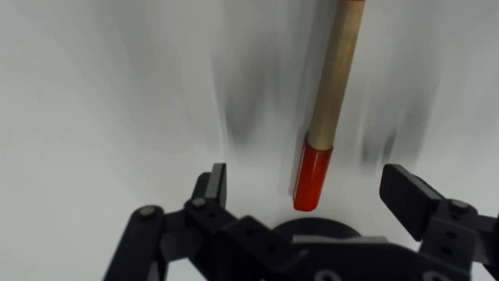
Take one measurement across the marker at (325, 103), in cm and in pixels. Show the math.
Actual span ≈ 1.3 cm
Edges: (315, 101), (341, 107)
Span in pixels = √((341 − 315)² + (107 − 101)²) = 27 px
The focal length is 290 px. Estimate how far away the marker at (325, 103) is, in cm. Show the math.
Distance = focal length × actual span / span in pixels = 290 × 1.3 / 27 = 14.0 cm
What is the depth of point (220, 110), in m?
0.172
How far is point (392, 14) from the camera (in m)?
0.134
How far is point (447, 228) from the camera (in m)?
0.094
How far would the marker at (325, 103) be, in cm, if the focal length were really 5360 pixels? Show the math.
Distance = focal length × actual span / span in pixels = 5360 × 1.3 / 27 = 258.1 cm
